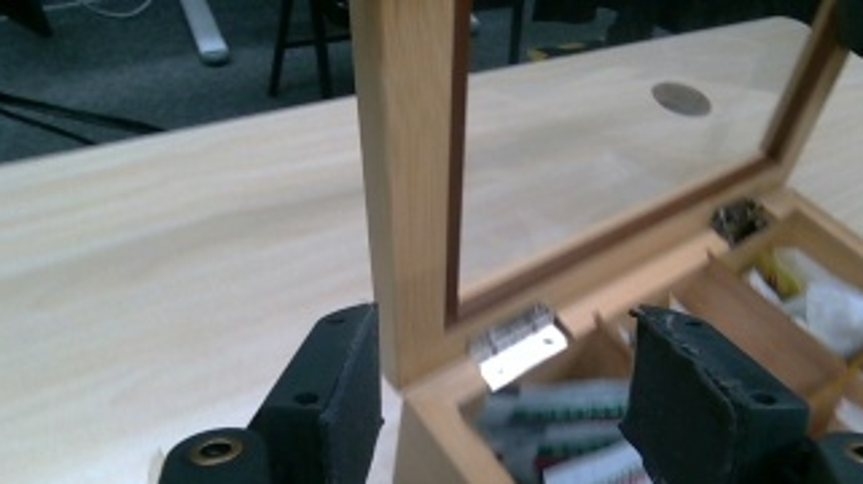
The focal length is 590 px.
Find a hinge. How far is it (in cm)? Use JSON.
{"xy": [517, 345], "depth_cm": 20.6}
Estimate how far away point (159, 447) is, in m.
0.243
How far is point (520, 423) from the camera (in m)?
0.189
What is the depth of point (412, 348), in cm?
18.9
